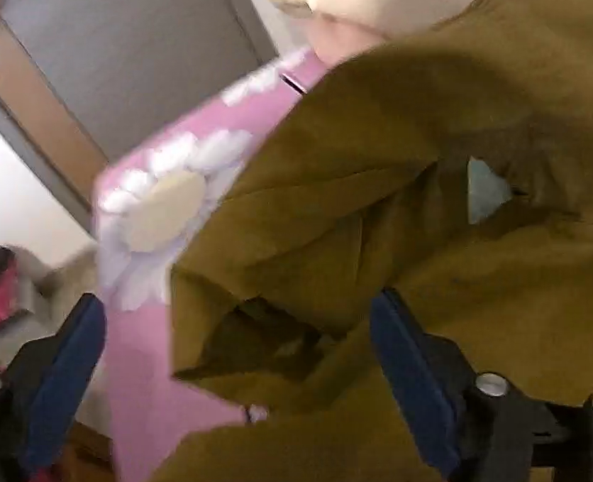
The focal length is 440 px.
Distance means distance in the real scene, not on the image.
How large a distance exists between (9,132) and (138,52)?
529 mm

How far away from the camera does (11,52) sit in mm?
1080

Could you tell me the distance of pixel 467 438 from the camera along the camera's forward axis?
0.069m

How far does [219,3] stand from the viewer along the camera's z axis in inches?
50.37

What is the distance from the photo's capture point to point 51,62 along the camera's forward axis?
1154 millimetres

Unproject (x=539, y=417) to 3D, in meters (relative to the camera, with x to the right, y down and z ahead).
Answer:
(0.050, 0.037, 0.075)

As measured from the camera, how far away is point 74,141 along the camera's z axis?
136.3 cm

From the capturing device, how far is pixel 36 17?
1.043 m

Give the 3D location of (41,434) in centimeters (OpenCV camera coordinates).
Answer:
(-4.6, 3.8, 6.6)

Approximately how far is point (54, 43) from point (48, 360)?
141.3 centimetres

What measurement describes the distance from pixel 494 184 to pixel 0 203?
5.368 ft

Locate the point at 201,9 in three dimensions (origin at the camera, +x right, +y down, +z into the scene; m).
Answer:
(-0.300, -0.755, 1.267)

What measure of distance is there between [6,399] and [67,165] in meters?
1.572

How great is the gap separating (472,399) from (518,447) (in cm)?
1.5

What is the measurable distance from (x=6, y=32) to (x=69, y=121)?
0.389 meters

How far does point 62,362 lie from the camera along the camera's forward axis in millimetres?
80

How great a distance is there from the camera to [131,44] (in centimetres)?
123.9

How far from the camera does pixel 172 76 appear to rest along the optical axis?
137.2 centimetres
